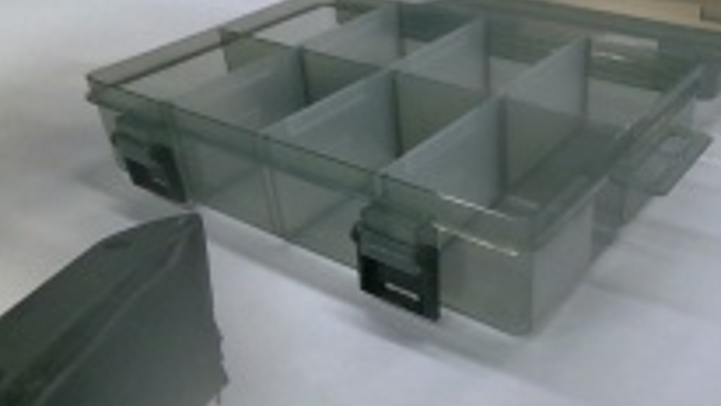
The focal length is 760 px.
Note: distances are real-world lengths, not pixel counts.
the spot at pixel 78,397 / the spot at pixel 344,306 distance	17cm
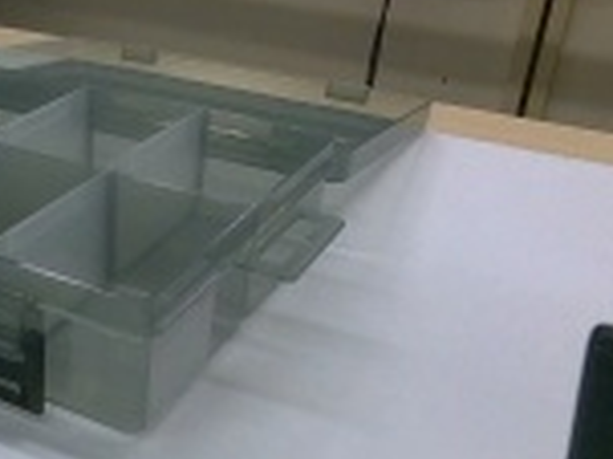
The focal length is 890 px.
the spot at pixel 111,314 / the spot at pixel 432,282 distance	14cm
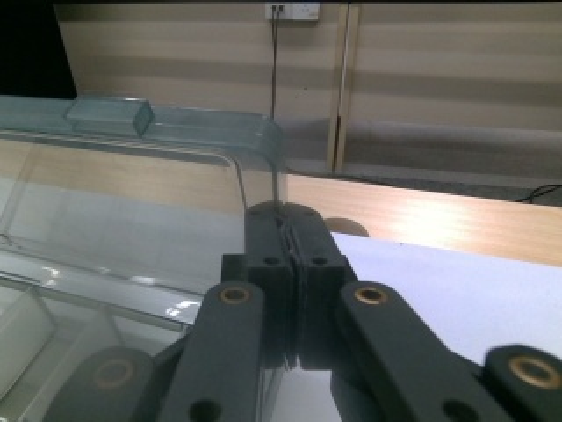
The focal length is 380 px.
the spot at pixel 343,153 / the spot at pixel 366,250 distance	127cm
